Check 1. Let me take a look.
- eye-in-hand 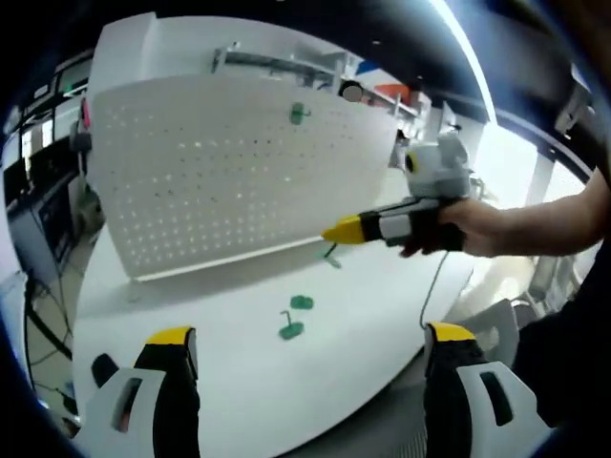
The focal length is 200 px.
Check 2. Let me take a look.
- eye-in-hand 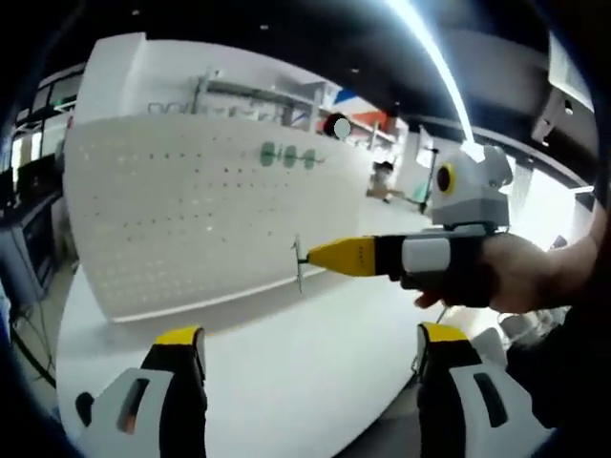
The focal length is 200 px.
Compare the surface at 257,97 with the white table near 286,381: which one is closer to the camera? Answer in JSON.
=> {"result": "white table near 286,381"}
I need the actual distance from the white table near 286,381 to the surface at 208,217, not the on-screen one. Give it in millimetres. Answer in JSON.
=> {"result_mm": 309}
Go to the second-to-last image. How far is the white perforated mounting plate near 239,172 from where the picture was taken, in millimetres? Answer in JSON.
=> {"result_mm": 338}
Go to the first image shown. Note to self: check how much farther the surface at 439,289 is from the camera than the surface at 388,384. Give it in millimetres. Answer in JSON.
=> {"result_mm": 207}
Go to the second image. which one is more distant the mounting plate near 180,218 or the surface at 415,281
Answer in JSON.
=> {"result": "mounting plate near 180,218"}
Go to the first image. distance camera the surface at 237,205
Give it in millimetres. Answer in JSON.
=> {"result_mm": 372}
